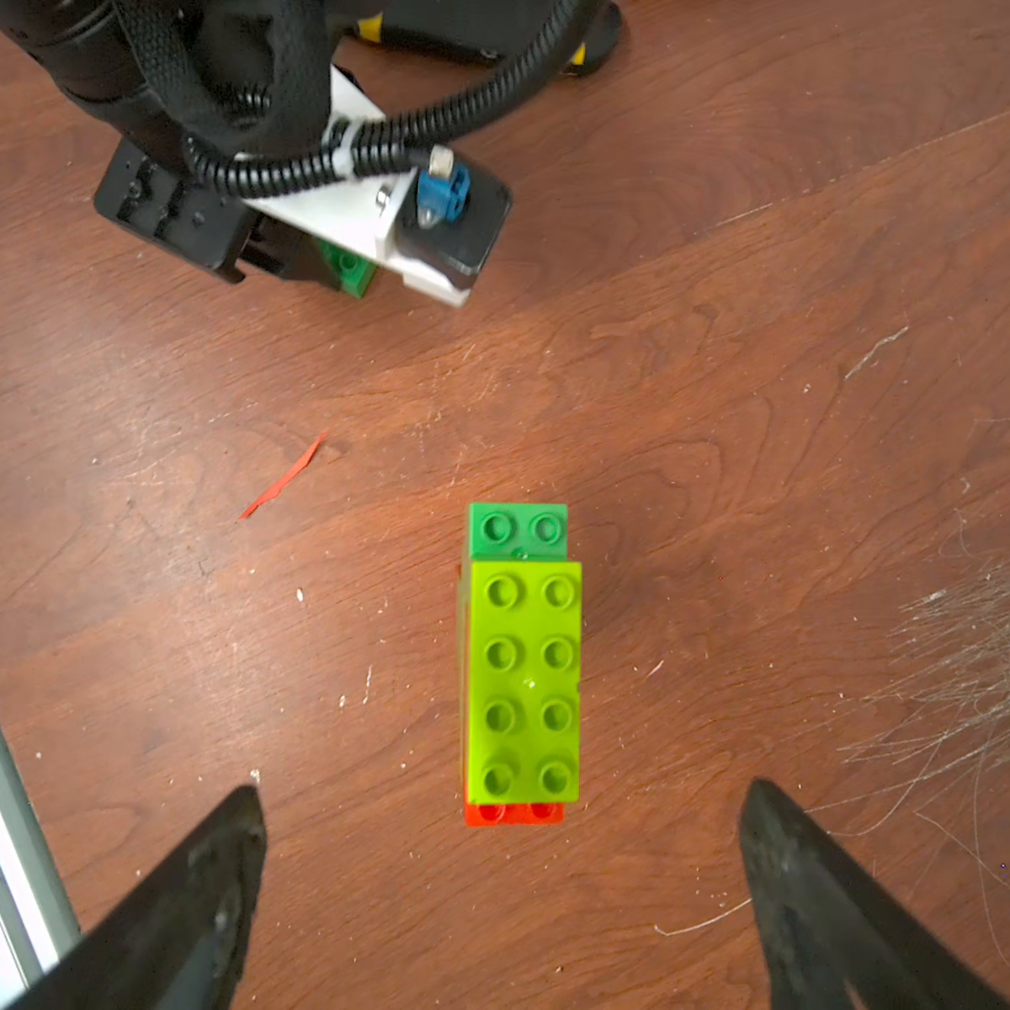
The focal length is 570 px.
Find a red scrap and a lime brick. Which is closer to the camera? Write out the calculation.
Red scrap: at (301, 465), depth ≈ 30.1 cm
Lime brick: at (520, 706), depth ≈ 15.9 cm
Depths: 15.9 < 30.1
Closer to the camera: lime brick
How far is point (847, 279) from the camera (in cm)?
34.0
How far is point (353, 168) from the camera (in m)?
0.16
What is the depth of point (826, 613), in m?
0.34
